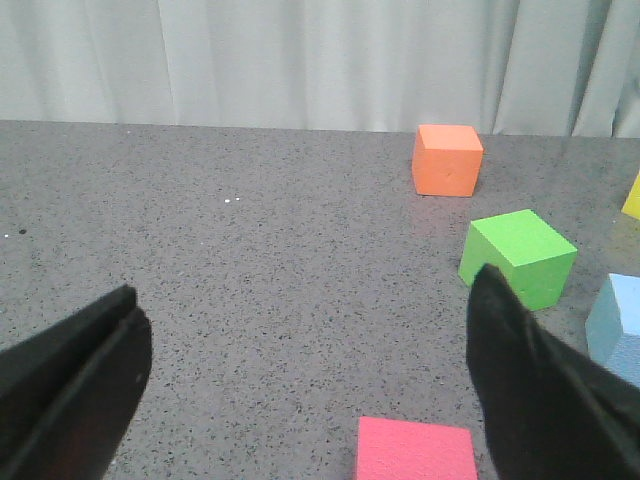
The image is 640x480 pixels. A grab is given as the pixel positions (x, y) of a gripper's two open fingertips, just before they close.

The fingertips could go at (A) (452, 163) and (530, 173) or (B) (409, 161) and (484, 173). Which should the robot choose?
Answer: B

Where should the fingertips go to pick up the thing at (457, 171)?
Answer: [[410, 163], [482, 168]]

